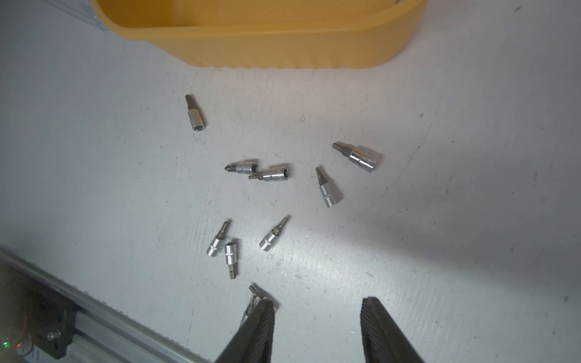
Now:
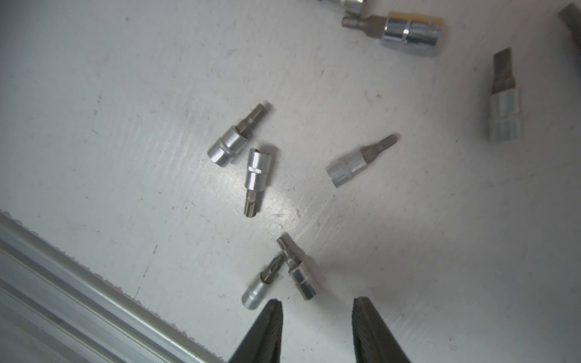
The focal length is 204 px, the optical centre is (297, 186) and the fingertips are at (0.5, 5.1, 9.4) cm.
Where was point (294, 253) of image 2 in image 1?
[259, 293]
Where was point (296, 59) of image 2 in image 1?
[236, 196]
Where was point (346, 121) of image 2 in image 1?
[265, 216]
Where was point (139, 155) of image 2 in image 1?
[178, 261]
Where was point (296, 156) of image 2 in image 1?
[248, 240]
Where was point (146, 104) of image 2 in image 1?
[178, 235]
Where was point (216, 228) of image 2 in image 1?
[220, 290]
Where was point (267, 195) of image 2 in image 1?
[240, 264]
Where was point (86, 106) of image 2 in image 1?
[153, 244]
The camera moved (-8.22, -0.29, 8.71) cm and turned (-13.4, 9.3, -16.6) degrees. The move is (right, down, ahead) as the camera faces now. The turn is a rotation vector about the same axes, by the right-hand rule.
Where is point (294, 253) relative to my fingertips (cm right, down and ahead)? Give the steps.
Match in image 1: (259, 293)
Lens distortion: small
Corrected for the turn = (259, 293) rotated by (13.4, -9.3, 16.6) degrees = (206, 223)
Shift in x = 206 - 294 = -88 px
Pixels from centre = 206 - 297 = -91 px
Depth = (focal length · move right - pixels from centre · move ahead) / shift = (204 · (-8.22) - (-91) · 8.71) / (-88) = (-1676.88 - (-792.61)) / (-88) = -884.27 / (-88) = 10.0 cm
Right of the camera ≈ -0.2 cm
Down from the camera ≈ 3.1 cm
Offset = (right, down, depth) - fingertips = (-0.2, 3.1, 10.0) - (0.5, 5.1, 9.4) = (-0.7, -2.0, 0.6) cm
Would closing now pinch that exact spot? maybe
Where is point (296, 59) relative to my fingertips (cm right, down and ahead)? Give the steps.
Match in image 1: (236, 196)
Lens distortion: small
Corrected for the turn = (236, 196) rotated by (13.4, -9.3, 16.6) degrees = (203, 123)
Shift in x = 203 - 296 = -93 px
Pixels from centre = 203 - 297 = -94 px
Depth = (focal length · move right - pixels from centre · move ahead) / shift = (204 · (-8.22) - (-94) · 8.71) / (-93) = (-1676.88 - (-818.74)) / (-93) = -858.14 / (-93) = 9.2 cm
Right of the camera ≈ -0.1 cm
Down from the camera ≈ -5.4 cm
Offset = (right, down, depth) - fingertips = (-0.1, -5.4, 9.2) - (0.5, 5.1, 9.4) = (-0.6, -10.5, -0.2) cm
Would closing now pinch that exact spot? no
